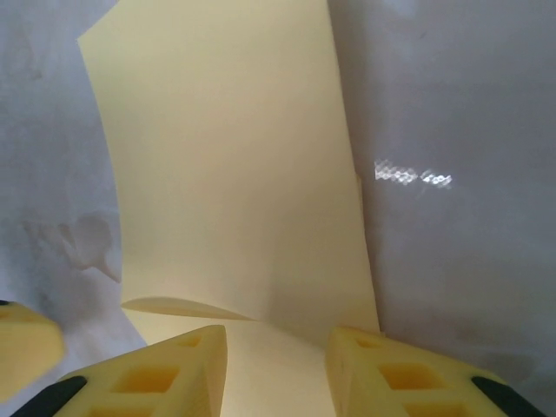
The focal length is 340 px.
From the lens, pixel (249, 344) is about 10.8 centimetres away.
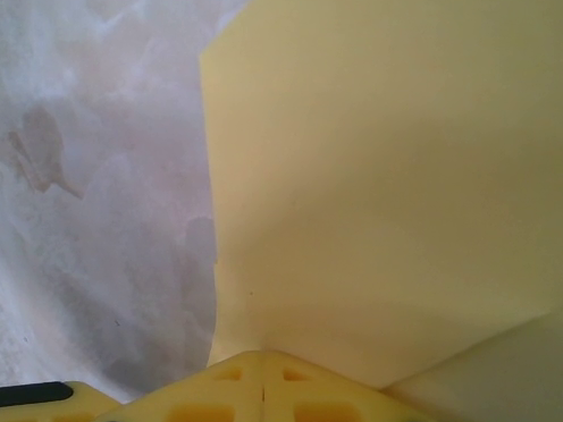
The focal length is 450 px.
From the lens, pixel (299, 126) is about 6.9 centimetres away.
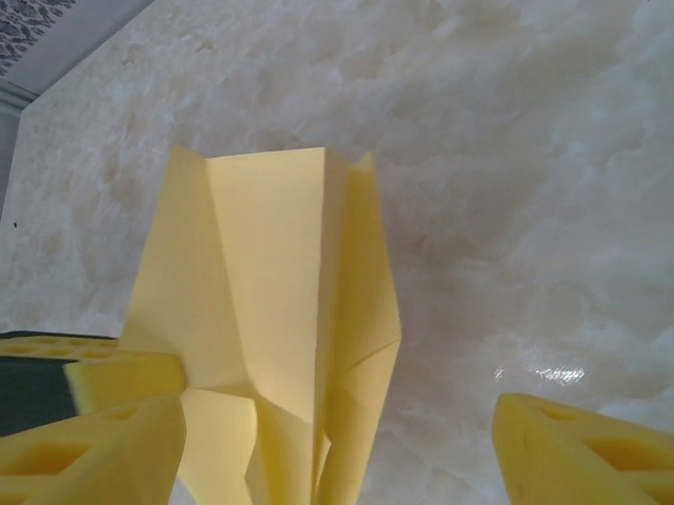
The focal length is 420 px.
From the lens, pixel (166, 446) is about 8.5 centimetres away.
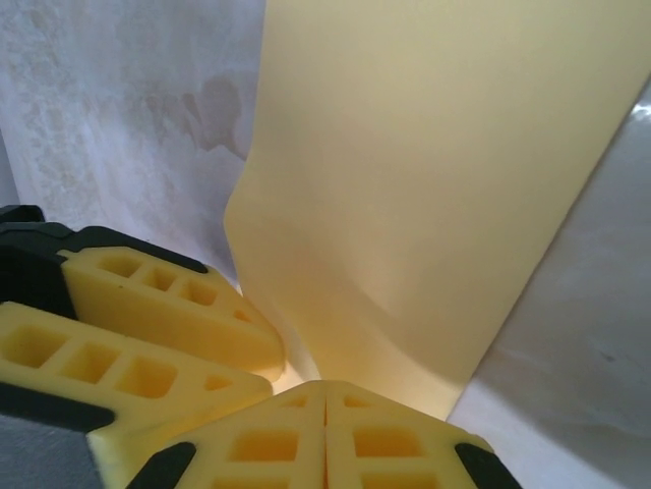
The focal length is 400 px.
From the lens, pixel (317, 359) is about 13.5 centimetres away.
